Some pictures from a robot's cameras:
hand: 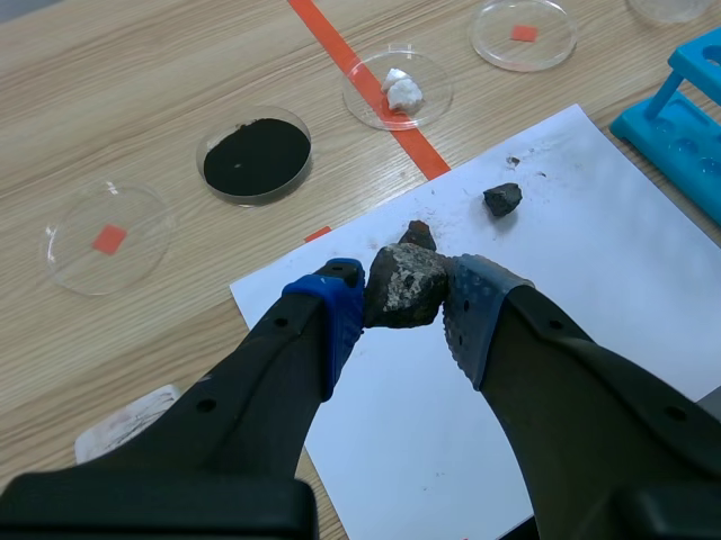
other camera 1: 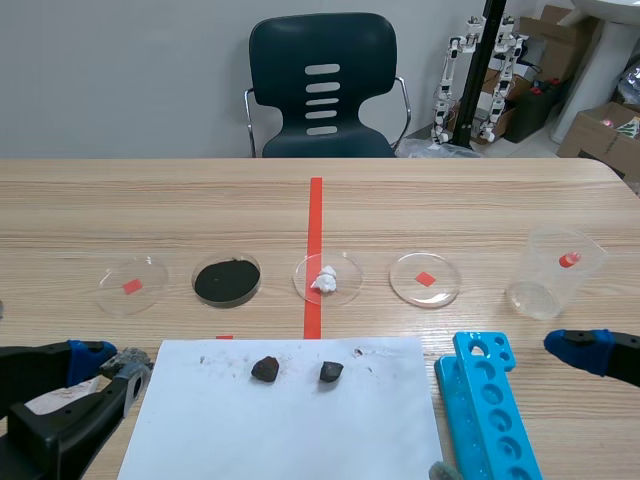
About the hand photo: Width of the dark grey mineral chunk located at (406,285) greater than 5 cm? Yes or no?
No.
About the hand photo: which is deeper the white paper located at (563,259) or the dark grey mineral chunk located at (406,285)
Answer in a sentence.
The white paper lies farther out.
